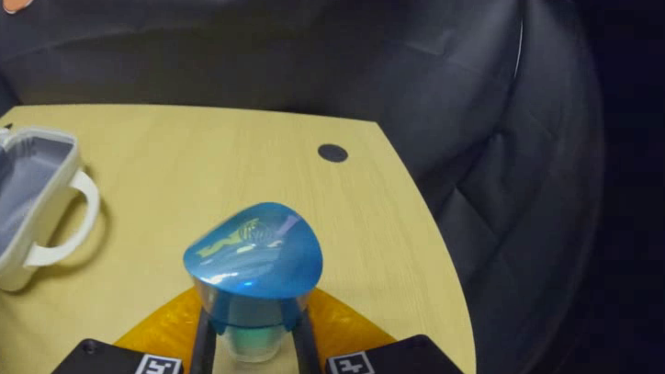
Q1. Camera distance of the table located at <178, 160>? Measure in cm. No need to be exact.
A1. It's 42 cm away.

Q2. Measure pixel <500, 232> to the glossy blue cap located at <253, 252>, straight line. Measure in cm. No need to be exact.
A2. That's roughly 96 cm.

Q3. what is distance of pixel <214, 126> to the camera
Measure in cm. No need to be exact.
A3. 53 cm.

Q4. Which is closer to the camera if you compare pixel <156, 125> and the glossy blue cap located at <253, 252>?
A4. It looks like the glossy blue cap located at <253, 252> is nearer.

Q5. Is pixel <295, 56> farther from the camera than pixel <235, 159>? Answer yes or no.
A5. yes

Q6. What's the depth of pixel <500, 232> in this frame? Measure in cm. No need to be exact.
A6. Around 84 cm.

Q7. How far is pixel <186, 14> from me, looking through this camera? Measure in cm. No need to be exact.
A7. About 45 cm from the camera.

